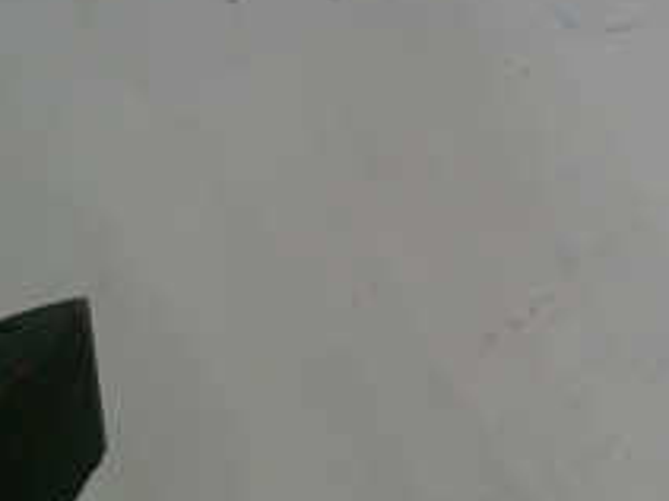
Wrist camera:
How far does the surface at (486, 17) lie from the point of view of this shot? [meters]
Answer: around 0.289 meters
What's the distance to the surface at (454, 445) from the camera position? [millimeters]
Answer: around 273 millimeters
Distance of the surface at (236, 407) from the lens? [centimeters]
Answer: around 27.2 centimeters
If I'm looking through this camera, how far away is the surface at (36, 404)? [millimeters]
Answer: around 78 millimeters
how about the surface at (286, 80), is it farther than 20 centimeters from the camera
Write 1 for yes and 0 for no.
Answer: 1
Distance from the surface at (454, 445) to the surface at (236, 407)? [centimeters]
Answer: around 8.9 centimeters
